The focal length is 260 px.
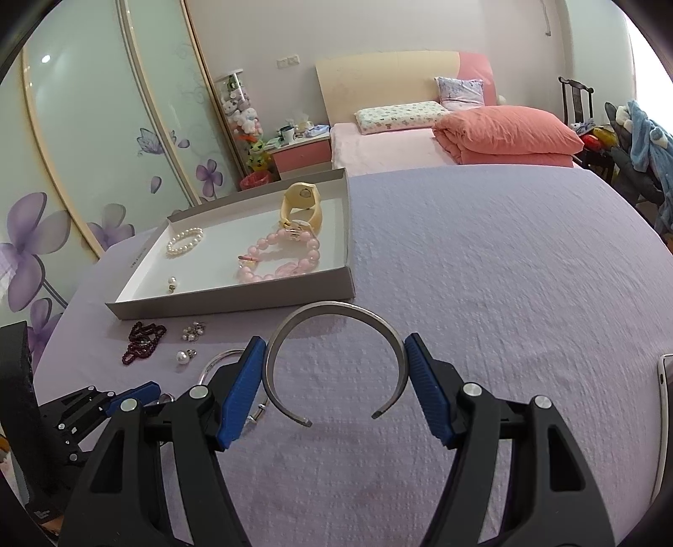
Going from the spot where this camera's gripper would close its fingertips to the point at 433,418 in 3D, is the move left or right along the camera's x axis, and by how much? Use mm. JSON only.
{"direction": "right", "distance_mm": 31}

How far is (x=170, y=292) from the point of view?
0.916ft

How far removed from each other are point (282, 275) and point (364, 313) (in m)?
0.125

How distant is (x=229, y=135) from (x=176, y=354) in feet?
7.485

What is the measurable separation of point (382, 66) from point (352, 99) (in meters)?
0.383

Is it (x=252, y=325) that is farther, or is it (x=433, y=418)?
(x=252, y=325)

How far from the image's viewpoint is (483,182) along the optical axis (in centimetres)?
31.0

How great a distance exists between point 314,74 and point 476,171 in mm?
1965

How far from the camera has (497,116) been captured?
83.2cm

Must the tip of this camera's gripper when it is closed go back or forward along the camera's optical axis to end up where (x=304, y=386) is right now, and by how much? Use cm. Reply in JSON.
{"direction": "forward", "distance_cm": 3.7}

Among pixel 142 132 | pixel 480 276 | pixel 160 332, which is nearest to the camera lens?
pixel 480 276

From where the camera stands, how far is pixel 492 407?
61 millimetres

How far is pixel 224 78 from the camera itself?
1.493m

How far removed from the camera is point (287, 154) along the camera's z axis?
1.790 m

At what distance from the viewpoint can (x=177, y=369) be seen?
0.195 meters

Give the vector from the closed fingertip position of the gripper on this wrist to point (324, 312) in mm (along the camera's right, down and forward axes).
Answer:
(-7, -16, 6)

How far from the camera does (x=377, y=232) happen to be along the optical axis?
0.273 m

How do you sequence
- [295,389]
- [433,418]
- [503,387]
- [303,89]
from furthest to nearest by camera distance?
1. [303,89]
2. [295,389]
3. [503,387]
4. [433,418]

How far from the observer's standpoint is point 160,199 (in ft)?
3.828

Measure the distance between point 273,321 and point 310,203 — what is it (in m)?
0.176

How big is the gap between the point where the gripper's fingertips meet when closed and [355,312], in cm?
1.9

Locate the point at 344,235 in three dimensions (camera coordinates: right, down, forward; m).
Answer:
(0.009, -0.040, 0.278)

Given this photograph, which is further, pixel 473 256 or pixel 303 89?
pixel 303 89

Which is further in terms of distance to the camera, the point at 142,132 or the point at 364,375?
the point at 142,132

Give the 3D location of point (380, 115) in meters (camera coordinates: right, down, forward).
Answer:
(0.306, -1.092, 1.542)

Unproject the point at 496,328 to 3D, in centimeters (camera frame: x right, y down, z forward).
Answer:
(11.9, 4.1, 16.1)

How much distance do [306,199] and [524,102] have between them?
2711 mm
